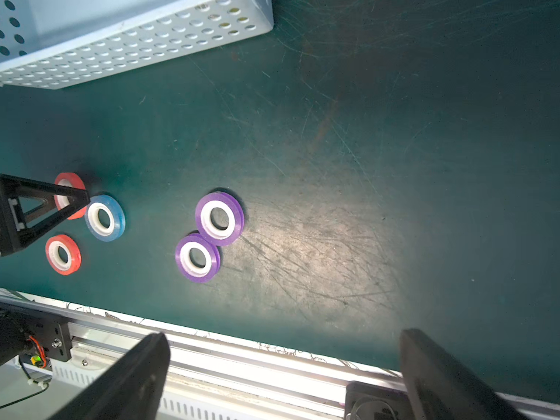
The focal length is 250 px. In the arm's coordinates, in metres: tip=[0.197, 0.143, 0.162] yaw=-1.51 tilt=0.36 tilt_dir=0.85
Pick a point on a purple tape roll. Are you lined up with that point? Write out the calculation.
Purple tape roll: pixel (219, 237)
Going straight down, the gripper lands at: (321, 234)
Error right in the picture: about -0.108 m
Error up in the picture: about -0.010 m
Picture right, in the arm's axes = (cos(yaw), sin(yaw)) = (cos(-1.51), sin(-1.51)) = (0.061, -0.998)
Picture up, in the arm's axes = (-sin(yaw), cos(yaw)) = (0.998, 0.061)
Move = error right * picture right + error up * picture up = -0.108 * (0.061, -0.998) + (-0.010) * (0.998, 0.061) = (-0.017, 0.107) m
Goal = tip + move = (0.197, 0.143) + (-0.017, 0.107) = (0.180, 0.250) m
Length of the move = sqrt((-0.017)^2 + 0.107^2) = 0.108 m
Lined up (within 0.02 m)? 0.108 >= 0.02, so no
